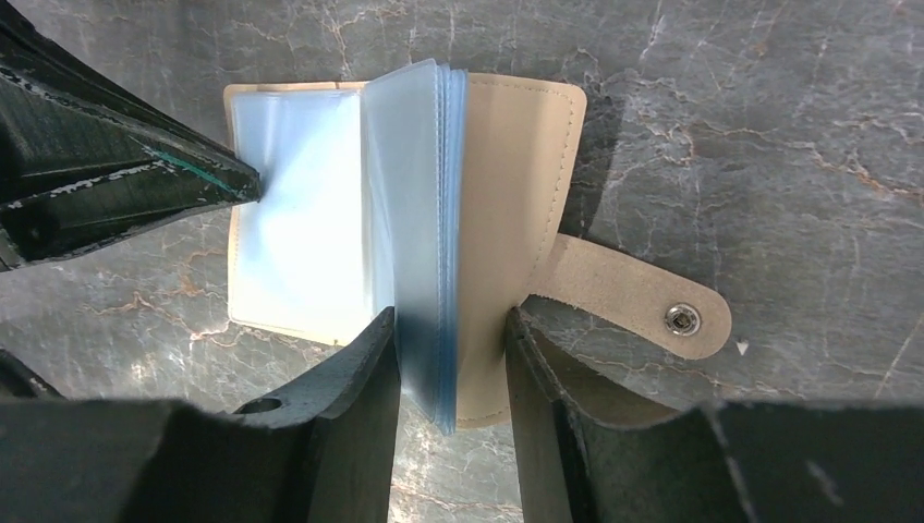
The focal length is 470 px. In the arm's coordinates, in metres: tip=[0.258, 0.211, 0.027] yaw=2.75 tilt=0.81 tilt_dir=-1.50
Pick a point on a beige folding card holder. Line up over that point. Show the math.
Beige folding card holder: pixel (521, 260)
Where the gripper would land: (454, 315)
Error right in the picture ≈ 0.018 m
Error up in the picture ≈ 0.017 m
Picture right, in the arm's axes = (cos(yaw), sin(yaw)) = (cos(2.75), sin(2.75)) = (-0.924, 0.382)
Picture up, in the arm's axes = (-sin(yaw), cos(yaw)) = (-0.382, -0.924)
Move = error right · picture right + error up · picture up = 0.018 · (-0.924, 0.382) + 0.017 · (-0.382, -0.924) = (-0.023, -0.009) m
New position = tip + move = (0.258, 0.211) + (-0.023, -0.009) = (0.235, 0.202) m
Length of the move = √((-0.023)² + (-0.009)²) = 0.025 m
Lined up to begin with (within 0.02 m)? 0.025 ≥ 0.02, so no
